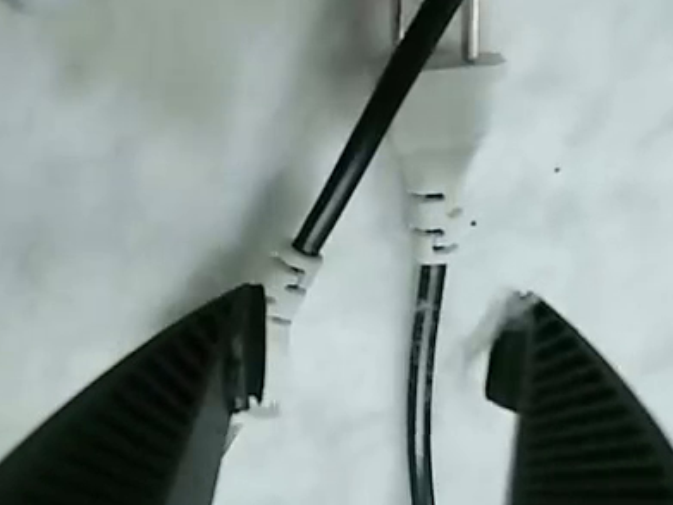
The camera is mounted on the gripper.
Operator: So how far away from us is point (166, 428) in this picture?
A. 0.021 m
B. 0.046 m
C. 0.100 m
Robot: C.
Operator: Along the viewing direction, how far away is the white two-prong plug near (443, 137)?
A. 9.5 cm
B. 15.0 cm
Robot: B.
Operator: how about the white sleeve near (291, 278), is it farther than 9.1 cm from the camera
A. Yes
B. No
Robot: A.
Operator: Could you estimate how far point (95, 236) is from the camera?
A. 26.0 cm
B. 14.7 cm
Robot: B.
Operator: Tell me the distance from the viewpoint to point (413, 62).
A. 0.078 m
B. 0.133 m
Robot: B.
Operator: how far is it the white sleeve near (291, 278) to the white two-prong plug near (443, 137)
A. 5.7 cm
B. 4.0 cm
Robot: B.
